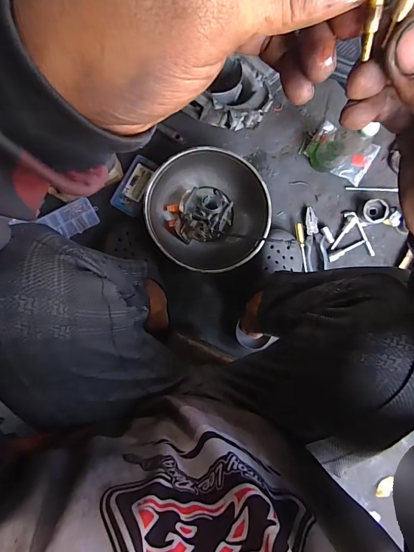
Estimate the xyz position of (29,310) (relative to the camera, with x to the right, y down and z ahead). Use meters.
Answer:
(-0.139, 0.027, 0.258)

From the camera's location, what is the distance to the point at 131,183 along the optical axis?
0.734 m

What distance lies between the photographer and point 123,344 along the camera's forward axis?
361 millimetres

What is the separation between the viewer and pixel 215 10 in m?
0.094

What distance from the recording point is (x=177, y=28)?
0.094 metres

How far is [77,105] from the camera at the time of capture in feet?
0.382

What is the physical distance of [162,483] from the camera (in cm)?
26.2

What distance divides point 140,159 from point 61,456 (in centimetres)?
60.5

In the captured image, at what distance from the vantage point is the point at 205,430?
33.5 cm

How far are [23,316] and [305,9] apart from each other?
10.17 inches

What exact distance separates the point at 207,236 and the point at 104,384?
42.1cm

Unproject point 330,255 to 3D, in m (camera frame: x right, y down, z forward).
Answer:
(0.292, -0.047, 0.778)

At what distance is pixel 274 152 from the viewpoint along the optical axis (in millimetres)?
762

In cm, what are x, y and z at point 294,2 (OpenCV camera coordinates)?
(2.8, -8.6, 10.4)

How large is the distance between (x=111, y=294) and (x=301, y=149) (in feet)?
2.023

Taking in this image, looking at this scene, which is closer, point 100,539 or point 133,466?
point 100,539

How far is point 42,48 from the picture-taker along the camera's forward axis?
0.338ft

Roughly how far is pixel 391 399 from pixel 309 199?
57.8 cm

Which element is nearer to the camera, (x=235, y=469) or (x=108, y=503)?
(x=108, y=503)

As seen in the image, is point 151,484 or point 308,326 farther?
point 308,326

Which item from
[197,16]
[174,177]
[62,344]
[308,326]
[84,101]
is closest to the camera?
[197,16]

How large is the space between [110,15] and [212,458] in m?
0.320

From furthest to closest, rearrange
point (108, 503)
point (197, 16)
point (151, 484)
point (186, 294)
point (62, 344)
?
point (186, 294)
point (62, 344)
point (151, 484)
point (108, 503)
point (197, 16)
